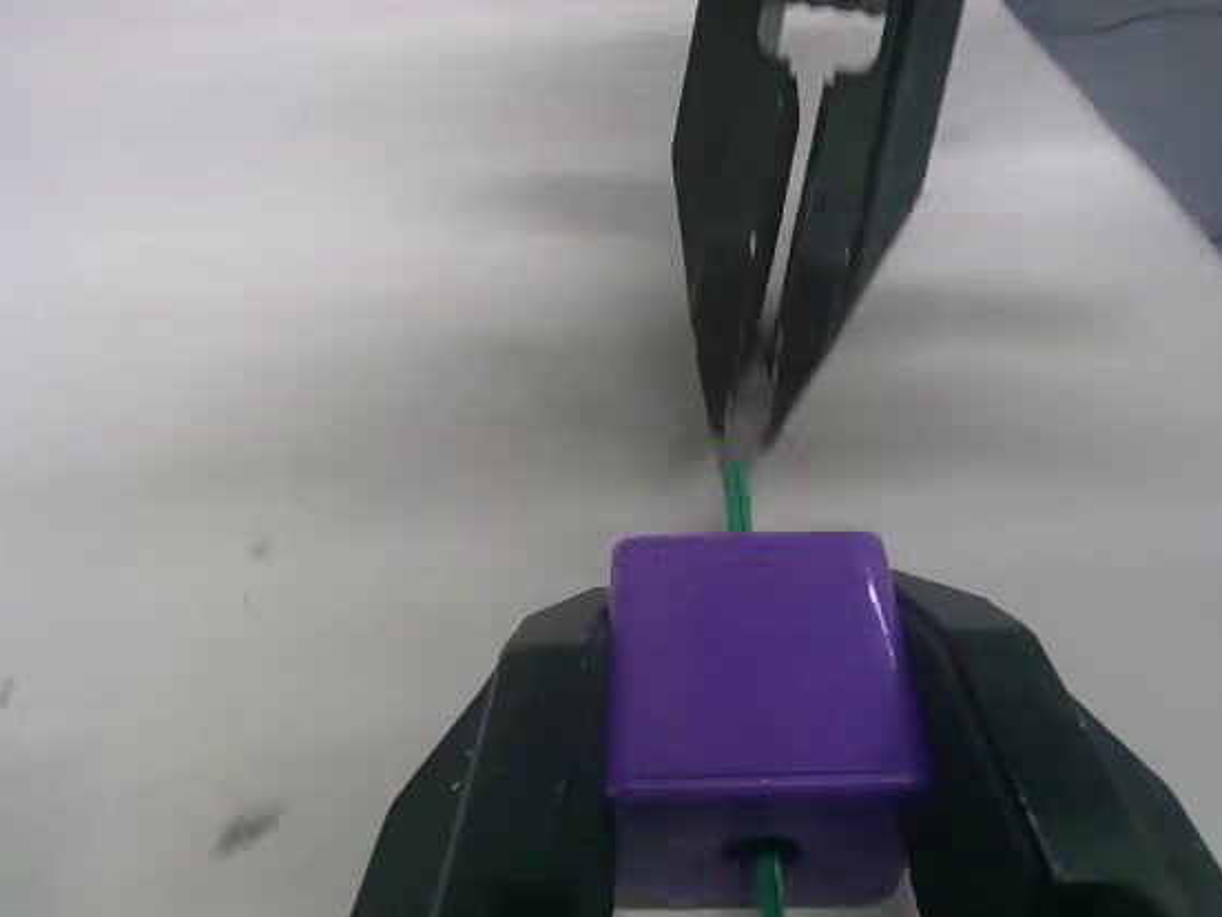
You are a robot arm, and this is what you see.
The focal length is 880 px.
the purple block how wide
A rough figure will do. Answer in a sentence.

Measured across, the purple block comes to 0.03m.

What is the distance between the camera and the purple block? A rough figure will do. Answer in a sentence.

The range from the camera to the purple block is 0.08m.

